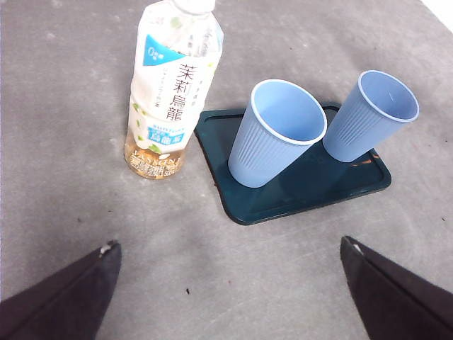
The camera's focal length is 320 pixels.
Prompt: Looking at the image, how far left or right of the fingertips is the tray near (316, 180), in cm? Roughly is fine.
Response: Maybe 11 cm to the right.

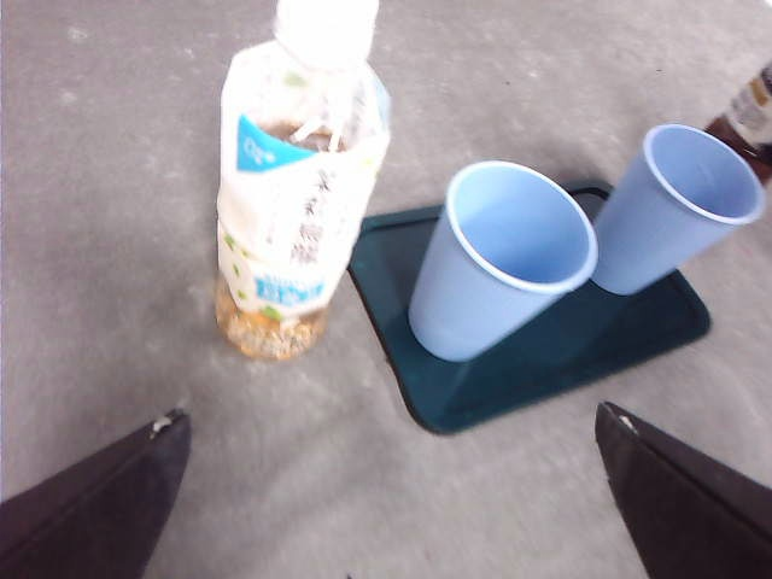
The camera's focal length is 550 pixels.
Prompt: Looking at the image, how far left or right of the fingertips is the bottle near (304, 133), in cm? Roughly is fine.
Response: Maybe 3 cm to the left.

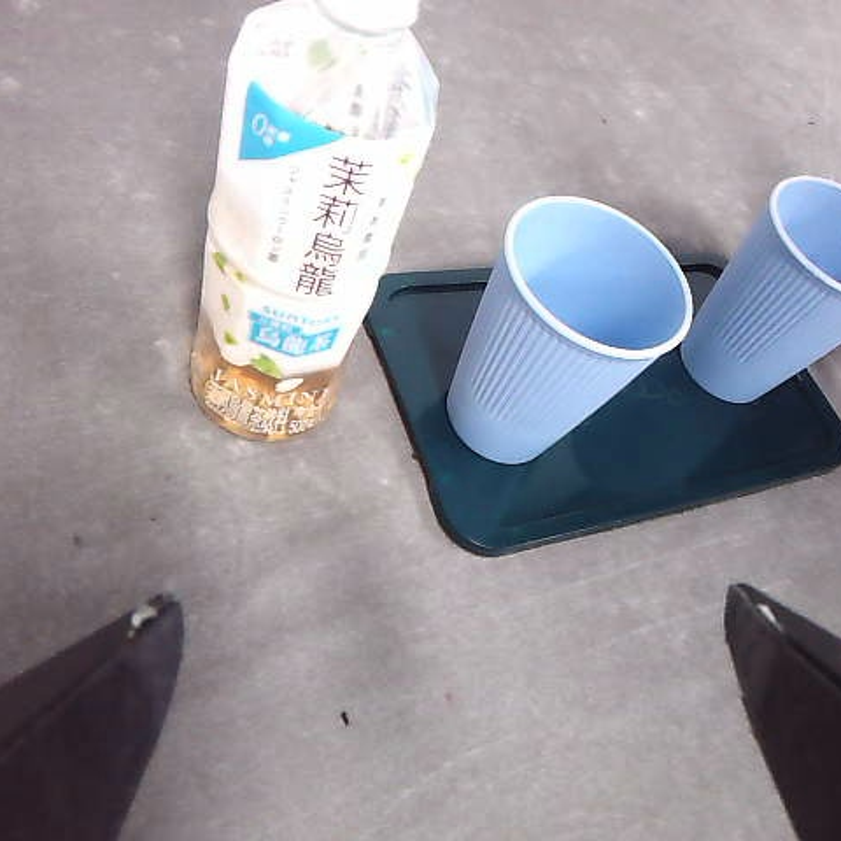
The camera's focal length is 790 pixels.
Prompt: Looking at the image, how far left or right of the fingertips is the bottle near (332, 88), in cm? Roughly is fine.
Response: Maybe 4 cm to the left.

